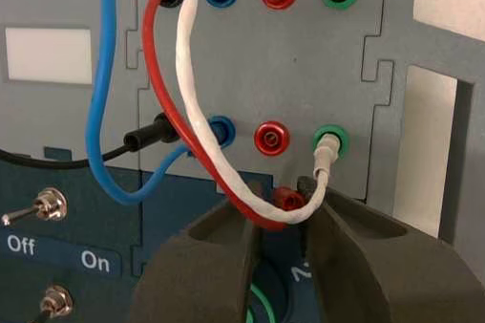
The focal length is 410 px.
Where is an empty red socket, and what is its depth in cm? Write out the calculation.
Position in the image: (272, 137)
Edges: (253, 138), (289, 138)
Span in the image = 289 − 253 = 36 px
True span ≈ 1.4 cm
Depth = focal length × true span / span in the image = 410 × 1.4 / 36 = 15.9 cm
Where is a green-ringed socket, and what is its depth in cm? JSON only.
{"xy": [342, 138], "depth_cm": 15.4}
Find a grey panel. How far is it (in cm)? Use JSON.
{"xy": [237, 75], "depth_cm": 16.3}
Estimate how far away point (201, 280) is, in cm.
7.3
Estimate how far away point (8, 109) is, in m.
0.200
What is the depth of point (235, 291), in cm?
7.0
